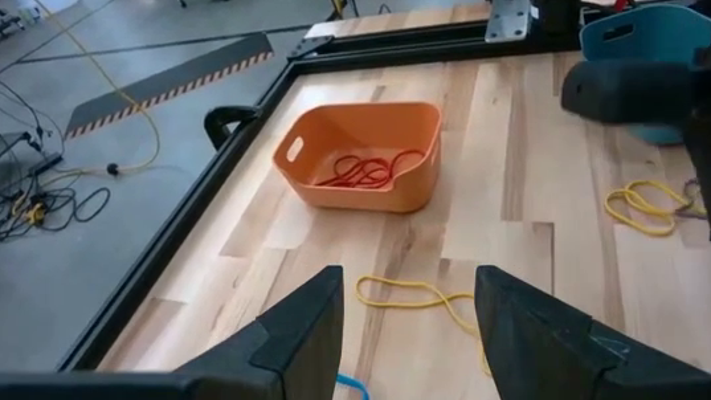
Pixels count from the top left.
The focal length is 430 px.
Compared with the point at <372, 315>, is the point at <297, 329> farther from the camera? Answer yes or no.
No
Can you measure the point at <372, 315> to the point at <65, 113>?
3705 mm
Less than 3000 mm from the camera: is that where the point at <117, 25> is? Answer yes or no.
No
